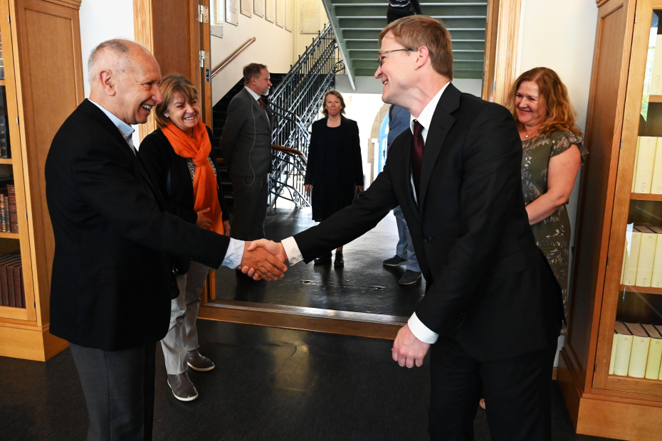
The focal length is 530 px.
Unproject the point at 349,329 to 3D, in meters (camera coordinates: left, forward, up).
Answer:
(-0.13, 3.63, -0.74)

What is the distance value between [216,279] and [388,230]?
3.15 m

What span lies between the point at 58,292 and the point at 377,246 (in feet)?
15.8

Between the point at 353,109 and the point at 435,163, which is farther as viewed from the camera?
the point at 353,109

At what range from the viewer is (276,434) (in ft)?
8.04

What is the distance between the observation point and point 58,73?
125 inches

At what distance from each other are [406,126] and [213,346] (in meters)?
2.28

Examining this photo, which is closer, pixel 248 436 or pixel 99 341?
pixel 99 341

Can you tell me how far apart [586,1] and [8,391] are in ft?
11.9

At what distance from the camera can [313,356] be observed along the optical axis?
326 cm

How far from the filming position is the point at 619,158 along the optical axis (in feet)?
7.65

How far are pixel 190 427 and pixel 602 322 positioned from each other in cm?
198

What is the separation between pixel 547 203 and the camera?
92.6 inches

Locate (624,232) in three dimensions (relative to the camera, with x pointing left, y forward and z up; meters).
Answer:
(-1.31, 2.39, -0.05)

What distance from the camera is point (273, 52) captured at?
12297 millimetres

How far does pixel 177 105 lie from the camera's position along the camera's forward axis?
2.69 meters

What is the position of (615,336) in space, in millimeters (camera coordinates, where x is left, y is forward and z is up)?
(-1335, 2510, -543)

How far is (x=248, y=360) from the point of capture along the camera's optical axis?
3197mm

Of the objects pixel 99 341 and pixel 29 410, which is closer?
pixel 99 341

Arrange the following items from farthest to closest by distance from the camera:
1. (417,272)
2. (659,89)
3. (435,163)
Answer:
(417,272) → (659,89) → (435,163)

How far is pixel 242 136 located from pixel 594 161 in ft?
9.42

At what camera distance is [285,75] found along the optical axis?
10547mm

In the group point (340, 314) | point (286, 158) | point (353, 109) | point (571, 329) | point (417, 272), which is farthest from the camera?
point (353, 109)
